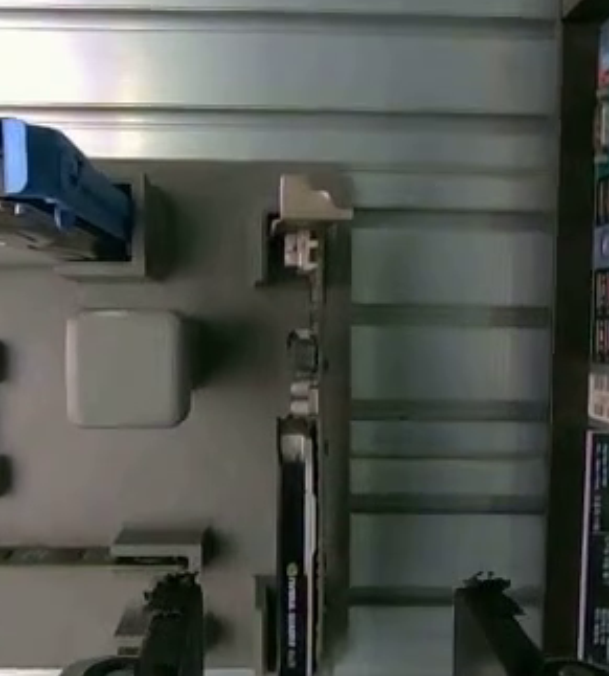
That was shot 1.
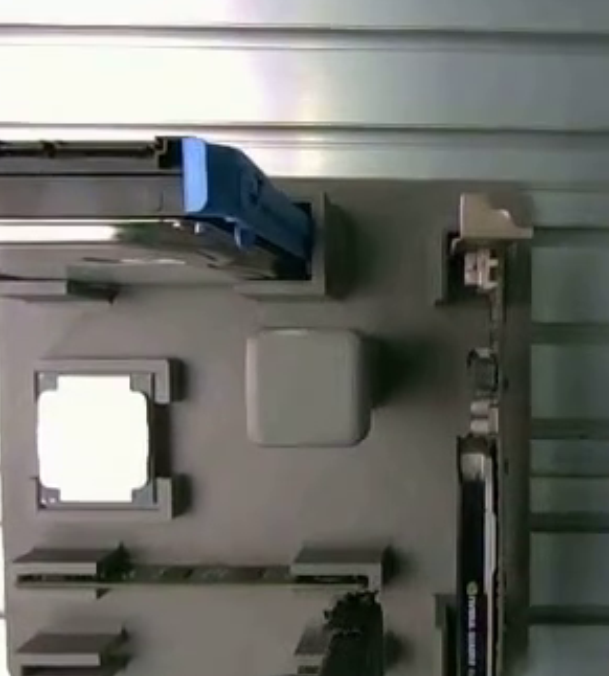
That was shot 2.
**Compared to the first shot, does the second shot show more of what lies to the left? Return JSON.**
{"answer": "yes"}

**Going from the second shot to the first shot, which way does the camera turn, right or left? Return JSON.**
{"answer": "right"}

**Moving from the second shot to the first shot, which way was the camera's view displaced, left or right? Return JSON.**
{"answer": "right"}

